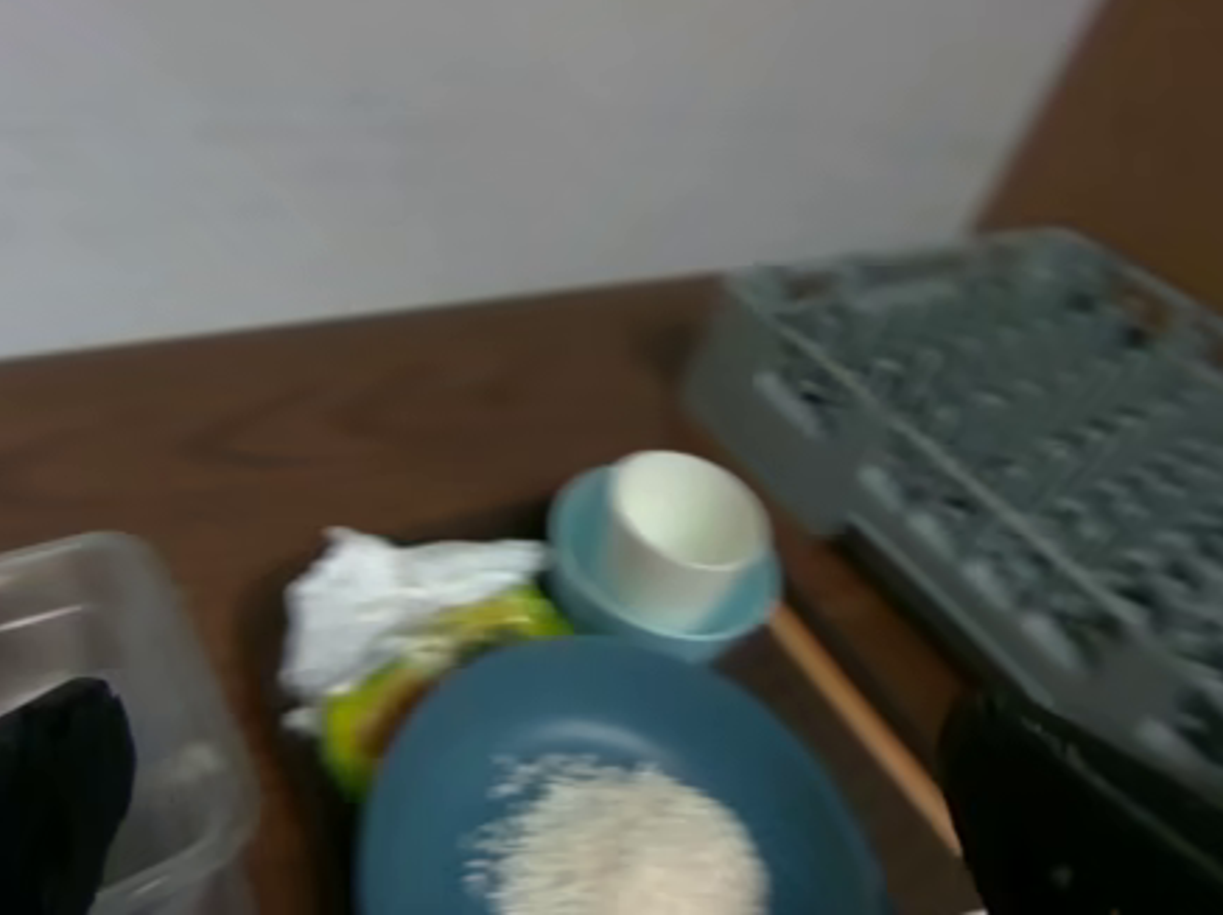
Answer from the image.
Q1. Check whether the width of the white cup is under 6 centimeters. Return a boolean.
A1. false

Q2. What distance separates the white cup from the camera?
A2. 45.6 centimeters

